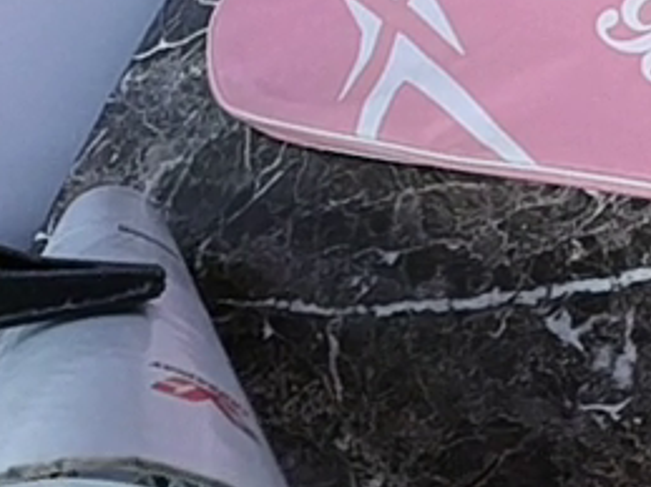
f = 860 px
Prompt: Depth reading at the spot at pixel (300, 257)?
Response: 0.407 m

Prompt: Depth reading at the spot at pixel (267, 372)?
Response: 0.384 m

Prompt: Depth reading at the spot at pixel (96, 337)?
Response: 0.153 m

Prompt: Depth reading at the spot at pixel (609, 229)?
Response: 0.299 m

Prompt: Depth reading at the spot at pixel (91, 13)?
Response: 0.695 m

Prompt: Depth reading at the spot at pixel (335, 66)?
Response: 0.451 m

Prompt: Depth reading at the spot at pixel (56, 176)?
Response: 0.683 m

